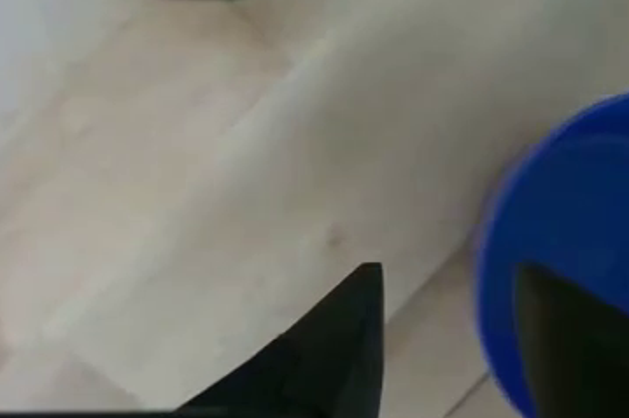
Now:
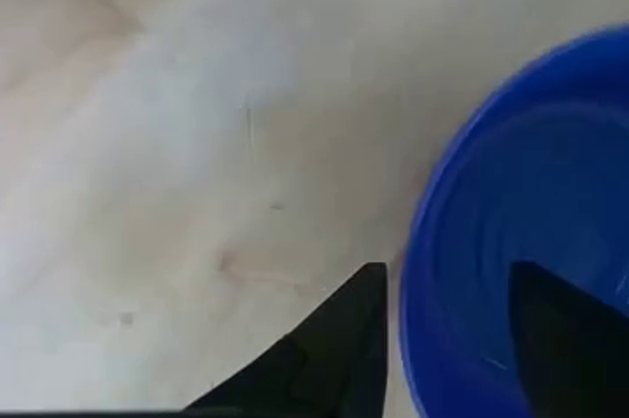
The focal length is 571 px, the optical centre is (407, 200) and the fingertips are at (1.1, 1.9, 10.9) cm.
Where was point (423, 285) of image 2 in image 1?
[485, 270]
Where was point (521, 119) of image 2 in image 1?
[571, 150]
